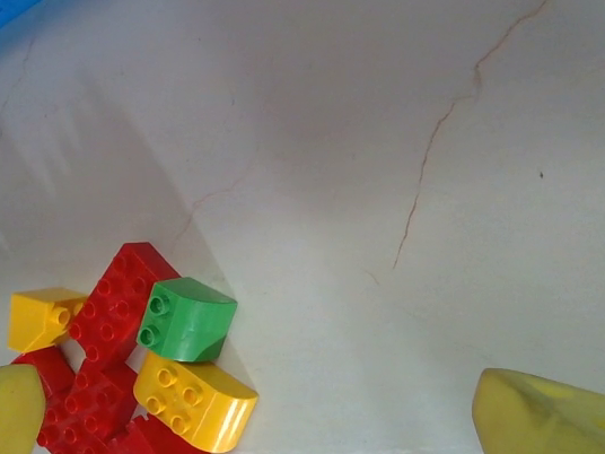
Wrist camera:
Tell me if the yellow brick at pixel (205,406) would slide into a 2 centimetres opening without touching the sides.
no

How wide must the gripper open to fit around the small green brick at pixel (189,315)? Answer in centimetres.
4.0 centimetres

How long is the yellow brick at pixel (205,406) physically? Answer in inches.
2.3 inches

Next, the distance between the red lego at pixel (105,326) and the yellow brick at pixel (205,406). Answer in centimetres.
6.6 centimetres

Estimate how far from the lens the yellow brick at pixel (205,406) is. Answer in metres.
0.206 metres

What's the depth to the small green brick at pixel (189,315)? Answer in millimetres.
204 millimetres

